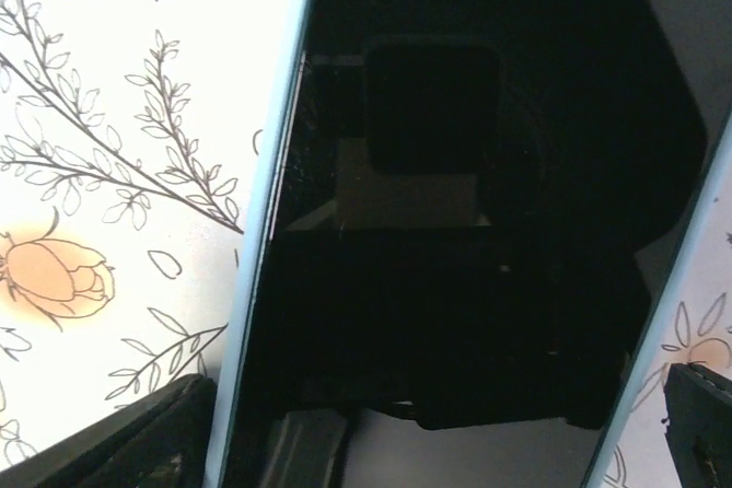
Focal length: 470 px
Prompt: Find the left/right offset of the pale-blue phone case at [265, 197] relative to the tips of the gripper. [m]
Response: 0.034 m left

Prompt: How far do you have to raise or lower the gripper, in its own frame, to point straight at the pale-blue phone case at [265, 197] in m?
Response: 0.040 m up

Prompt: How far must the end effector move forward until its tips are level with the pale-blue phone case at [265, 197] in m?
Response: ~0.009 m

